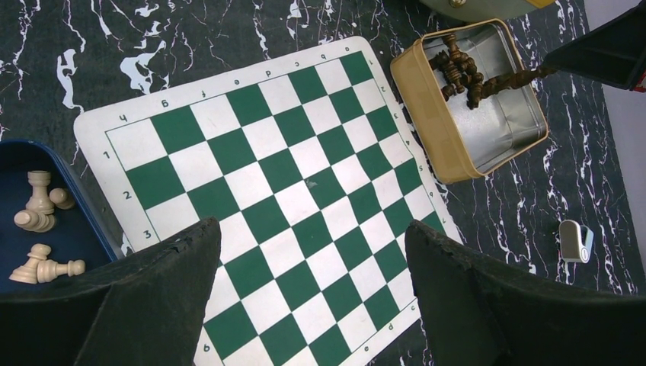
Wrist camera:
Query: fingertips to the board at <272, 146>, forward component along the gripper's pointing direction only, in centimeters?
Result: 16.5cm
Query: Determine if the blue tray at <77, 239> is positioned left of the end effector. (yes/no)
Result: Yes
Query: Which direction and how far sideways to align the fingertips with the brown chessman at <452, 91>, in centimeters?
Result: 19.0cm to the right
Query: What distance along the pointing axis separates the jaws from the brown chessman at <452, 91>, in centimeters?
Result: 31.1cm
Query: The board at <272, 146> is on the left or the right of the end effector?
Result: Left
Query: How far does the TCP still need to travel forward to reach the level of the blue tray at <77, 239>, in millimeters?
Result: 48mm
